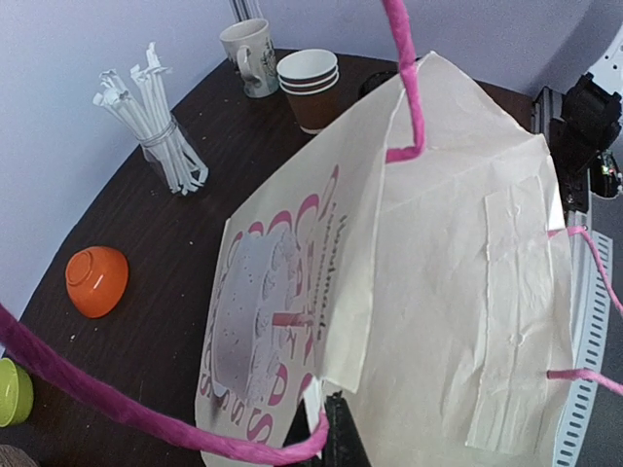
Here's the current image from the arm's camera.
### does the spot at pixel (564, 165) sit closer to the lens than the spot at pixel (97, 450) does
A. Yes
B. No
B.

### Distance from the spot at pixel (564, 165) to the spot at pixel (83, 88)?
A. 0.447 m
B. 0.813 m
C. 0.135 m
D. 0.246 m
B.

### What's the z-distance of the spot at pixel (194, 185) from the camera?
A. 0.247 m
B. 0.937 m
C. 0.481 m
C.

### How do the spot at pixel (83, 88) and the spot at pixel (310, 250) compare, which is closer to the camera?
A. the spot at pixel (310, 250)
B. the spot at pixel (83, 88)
A.

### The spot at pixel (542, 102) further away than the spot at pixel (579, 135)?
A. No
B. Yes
B.

